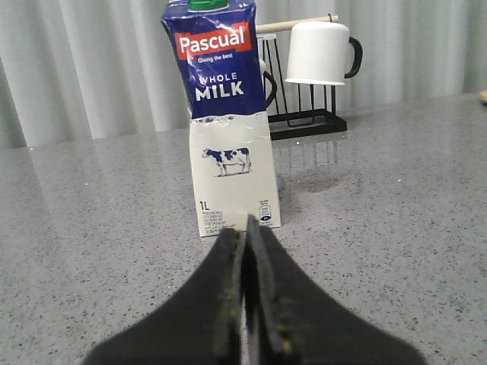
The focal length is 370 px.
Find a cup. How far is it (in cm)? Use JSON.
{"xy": [318, 45], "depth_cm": 54.1}
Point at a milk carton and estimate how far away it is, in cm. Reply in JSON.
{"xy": [211, 32], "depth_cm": 27.6}
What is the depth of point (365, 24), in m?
0.740
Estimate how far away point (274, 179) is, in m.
0.321
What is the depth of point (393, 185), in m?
0.399
